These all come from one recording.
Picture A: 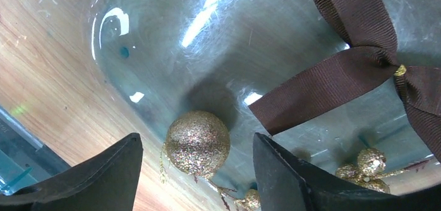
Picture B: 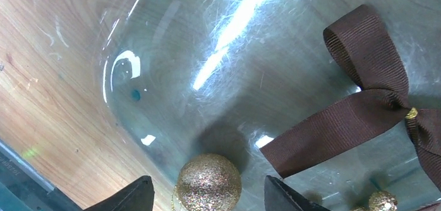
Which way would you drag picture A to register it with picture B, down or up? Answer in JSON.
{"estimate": "down"}
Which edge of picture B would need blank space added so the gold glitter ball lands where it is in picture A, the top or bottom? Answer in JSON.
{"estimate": "bottom"}
